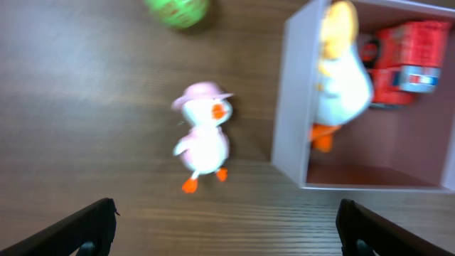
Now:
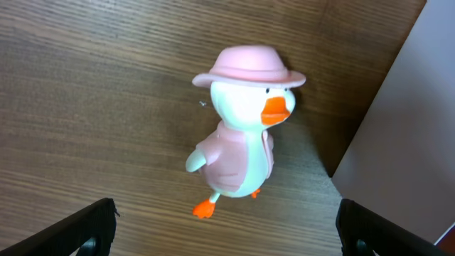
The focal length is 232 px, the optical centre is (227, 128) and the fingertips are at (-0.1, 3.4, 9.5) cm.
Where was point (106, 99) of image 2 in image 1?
[120, 129]
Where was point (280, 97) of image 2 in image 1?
[220, 104]
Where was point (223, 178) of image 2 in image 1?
[198, 156]
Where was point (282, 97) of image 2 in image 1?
[221, 104]
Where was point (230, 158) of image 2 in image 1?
[200, 144]
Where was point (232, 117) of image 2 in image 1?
[195, 119]
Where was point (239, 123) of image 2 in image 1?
[199, 121]
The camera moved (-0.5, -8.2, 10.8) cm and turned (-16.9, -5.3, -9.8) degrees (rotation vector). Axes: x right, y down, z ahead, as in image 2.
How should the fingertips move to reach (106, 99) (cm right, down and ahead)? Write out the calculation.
In image 1: (120, 129)
Lens distortion: small
Without the rotation = (120, 129) rotated by (16.9, 5.3, 9.8) degrees = (147, 43)
Parallax in y = 43 - 99 = -56 px
Pixels from centre = 43 - 128 = -85 px
Depth = (focal length * move down - pixels from centre * move ahead) / parallax = (232 * (-8.2) - (-85) * 10.8) / (-56) = (-1902.4 - (-918)) / (-56) = -984.4 / (-56) = 17.6 cm
Right of the camera ~ -9.4 cm
Down from the camera ~ -2.2 cm
From the fingertips = (right, down, depth) - fingertips = (-9.4, -2.2, 17.6) - (-0.1, 3.4, 9.5) = (-9.3, -5.6, 8.1) cm
Between the fingers? no
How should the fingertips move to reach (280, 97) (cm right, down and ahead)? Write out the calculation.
In image 1: (220, 104)
Lens distortion: small
Without the rotation = (220, 104) rotated by (16.9, 5.3, 9.8) degrees = (253, 32)
Parallax in y = 32 - 97 = -65 px
Pixels from centre = 32 - 128 = -96 px
Depth = (focal length * move down - pixels from centre * move ahead) / parallax = (232 * (-8.2) - (-96) * 10.8) / (-65) = (-1902.4 - (-1036.8)) / (-65) = -865.6 / (-65) = 13.3 cm
Right of the camera = (x - centre x) * depth / focal length = (280 - 227) * 13.3 / 232 = 3.0 cm
Down from the camera = (y - centre y) * depth / focal length = (97 - 128) * 13.3 / 232 = -1.8 cm
From the fingertips = (right, down, depth) - fingertips = (3.0, -1.8, 13.3) - (-0.1, 3.4, 9.5) = (3.1, -5.2, 3.8) cm
Between the fingers? no
